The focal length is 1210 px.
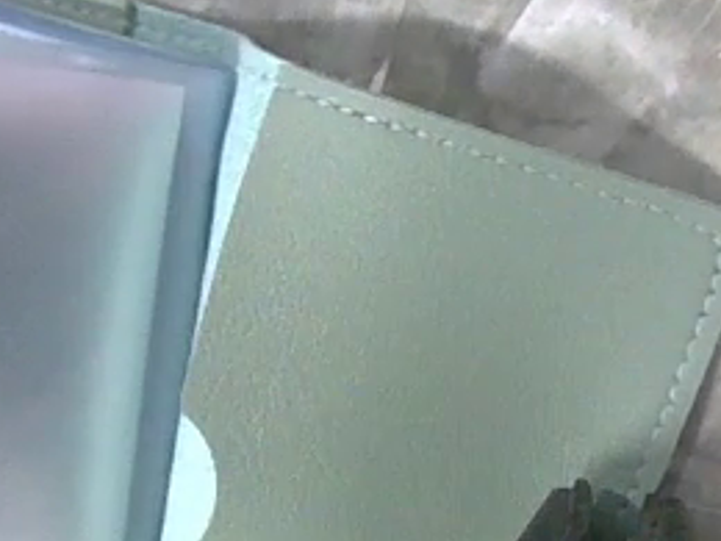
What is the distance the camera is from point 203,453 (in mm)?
176

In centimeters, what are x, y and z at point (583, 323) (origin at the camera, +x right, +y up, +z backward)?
(2.7, -0.6, -14.7)

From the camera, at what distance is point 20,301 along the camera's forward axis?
16.9cm

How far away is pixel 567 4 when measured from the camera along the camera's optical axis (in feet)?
0.48

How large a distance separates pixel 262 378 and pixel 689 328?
2.35 inches

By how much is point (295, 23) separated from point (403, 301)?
0.129ft

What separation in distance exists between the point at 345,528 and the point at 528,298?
0.04 m

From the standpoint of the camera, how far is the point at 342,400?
0.17 meters

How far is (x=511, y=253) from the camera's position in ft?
0.49

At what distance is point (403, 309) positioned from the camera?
0.521ft

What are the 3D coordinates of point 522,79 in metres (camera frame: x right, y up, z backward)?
(0.020, 0.024, -0.151)

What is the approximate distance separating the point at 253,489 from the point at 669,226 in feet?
0.23

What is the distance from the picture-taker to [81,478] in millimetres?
177

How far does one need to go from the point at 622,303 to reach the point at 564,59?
31 millimetres

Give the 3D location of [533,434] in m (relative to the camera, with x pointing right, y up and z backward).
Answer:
(0.022, -0.021, -0.153)

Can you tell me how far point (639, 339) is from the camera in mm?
144

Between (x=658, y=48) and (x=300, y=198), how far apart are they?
51 mm

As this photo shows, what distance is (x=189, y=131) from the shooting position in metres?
0.17
